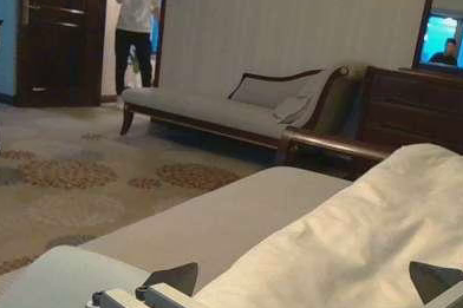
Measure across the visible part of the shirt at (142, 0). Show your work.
True size ≈ 38.8 cm
Edge pixels: (116, 0), (158, 0)
Size in pixels = 158 − 116 = 42 px
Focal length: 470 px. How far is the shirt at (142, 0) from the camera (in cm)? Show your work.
Distance from the camera = focal length × true size ÷ size in pixels = 470 × 38.8 ÷ 42 = 434.2 cm
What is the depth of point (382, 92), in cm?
319.1
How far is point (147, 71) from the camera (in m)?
4.546
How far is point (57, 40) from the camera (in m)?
4.357
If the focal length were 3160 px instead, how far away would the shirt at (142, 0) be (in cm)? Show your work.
Distance from the camera = focal length × true size ÷ size in pixels = 3160 × 38.8 ÷ 42 = 2919.2 cm
